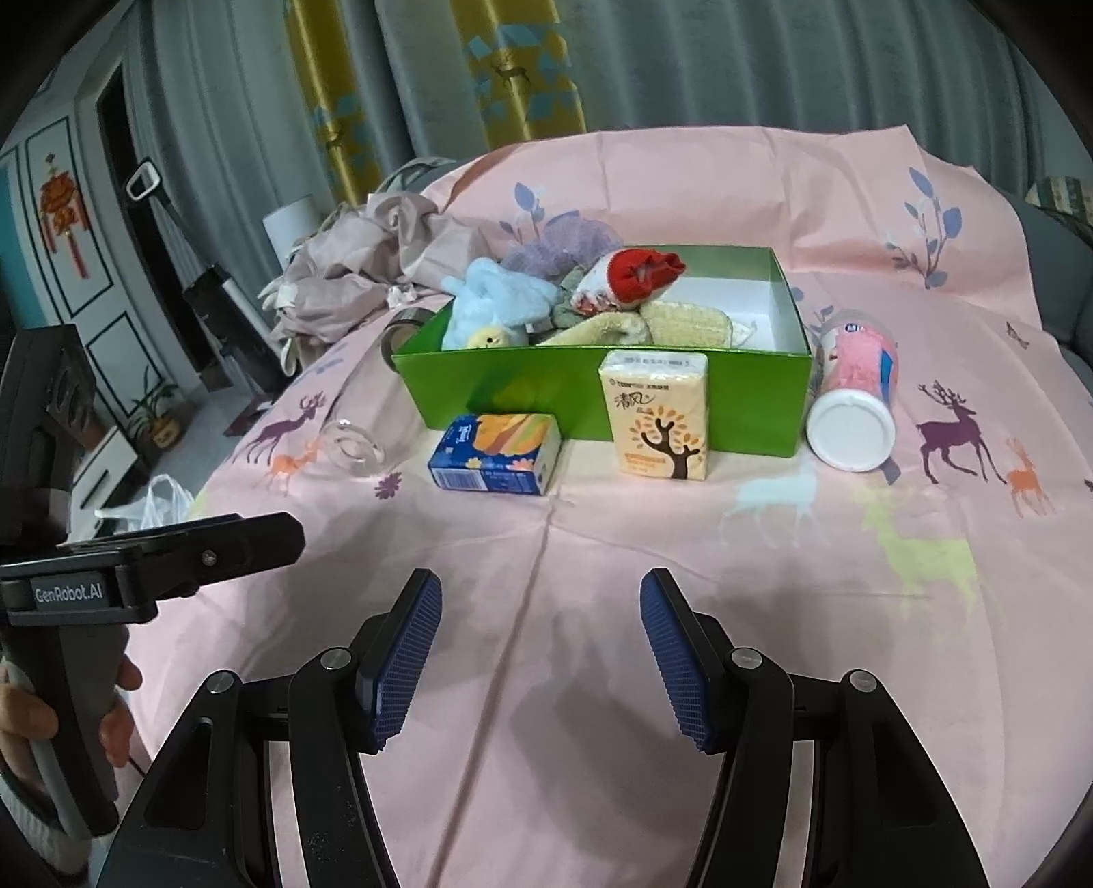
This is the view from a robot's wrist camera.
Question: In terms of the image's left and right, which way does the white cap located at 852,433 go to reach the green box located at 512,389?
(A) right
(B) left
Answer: B

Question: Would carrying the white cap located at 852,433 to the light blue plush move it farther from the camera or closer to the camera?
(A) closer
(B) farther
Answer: B

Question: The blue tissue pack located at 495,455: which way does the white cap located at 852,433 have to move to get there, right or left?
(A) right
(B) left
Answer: B

